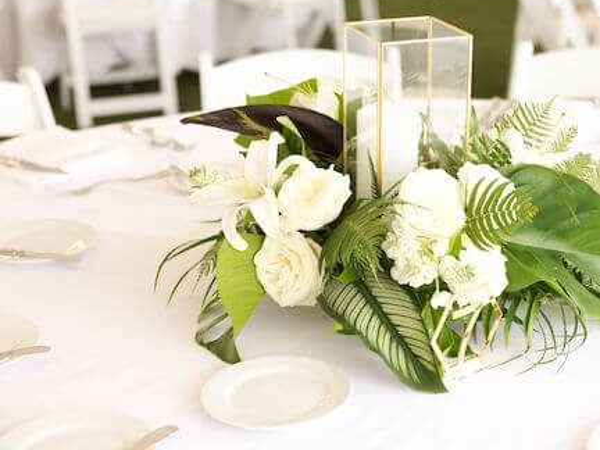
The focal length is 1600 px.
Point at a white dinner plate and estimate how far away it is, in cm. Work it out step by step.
Pixel: (274, 392)
Opposite edges: (202, 399), (349, 384)
Span in pixels = sqrt((349 - 202)**2 + (399 - 384)**2) = 148 px
True span ~ 15.3 cm
Depth = focal length * true span / span in pixels = 1600 * 15.3 / 148 = 165.4 cm
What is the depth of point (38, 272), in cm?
192.1
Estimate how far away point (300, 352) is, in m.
1.730
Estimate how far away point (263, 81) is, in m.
2.689
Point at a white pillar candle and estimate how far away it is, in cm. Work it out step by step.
Pixel: (392, 143)
Opposite edges: (365, 196), (403, 102)
Span in pixels = sqrt((403 - 365)**2 + (196 - 102)**2) = 101 px
True span ~ 10.9 cm
Depth = focal length * true span / span in pixels = 1600 * 10.9 / 101 = 172.7 cm
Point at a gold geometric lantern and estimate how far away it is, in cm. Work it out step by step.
Pixel: (402, 95)
Opposite edges: (365, 196), (431, 17)
Span in pixels = sqrt((431 - 365)**2 + (196 - 17)**2) = 191 px
True span ~ 20.2 cm
Depth = focal length * true span / span in pixels = 1600 * 20.2 / 191 = 169.2 cm
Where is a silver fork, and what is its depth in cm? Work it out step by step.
Pixel: (118, 179)
Opposite edges: (70, 190), (170, 172)
Span in pixels = sqrt((170 - 70)**2 + (190 - 172)**2) = 102 px
True span ~ 13.8 cm
Depth = focal length * true span / span in pixels = 1600 * 13.8 / 102 = 216.5 cm
